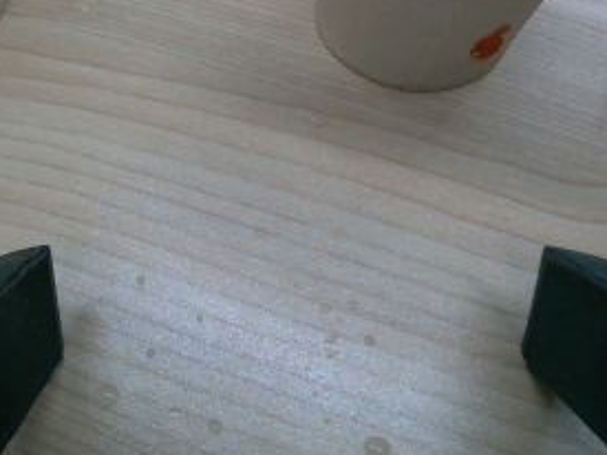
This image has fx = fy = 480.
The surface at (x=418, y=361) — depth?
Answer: Roughly 10.0 cm from the viewpoint.
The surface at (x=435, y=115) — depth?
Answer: Roughly 12.8 cm from the viewpoint.
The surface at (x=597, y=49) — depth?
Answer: Roughly 14.5 cm from the viewpoint.
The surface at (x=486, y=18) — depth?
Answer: Roughly 11.0 cm from the viewpoint.
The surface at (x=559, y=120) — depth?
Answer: Roughly 13.1 cm from the viewpoint.
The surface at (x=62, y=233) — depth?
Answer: Roughly 10.4 cm from the viewpoint.
